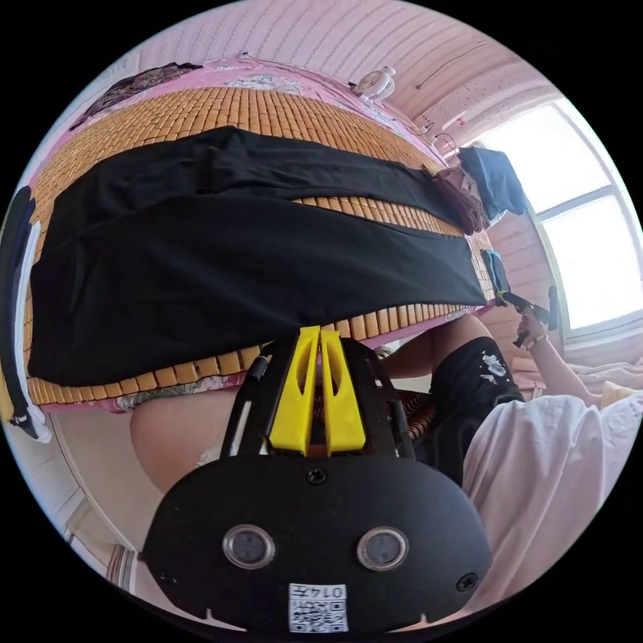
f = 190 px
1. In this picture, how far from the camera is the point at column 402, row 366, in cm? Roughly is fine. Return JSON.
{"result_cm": 74}
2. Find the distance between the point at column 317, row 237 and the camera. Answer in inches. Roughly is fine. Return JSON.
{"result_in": 10}
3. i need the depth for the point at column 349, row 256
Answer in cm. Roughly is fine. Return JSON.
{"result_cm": 28}
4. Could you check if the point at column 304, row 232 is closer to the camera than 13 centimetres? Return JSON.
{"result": false}
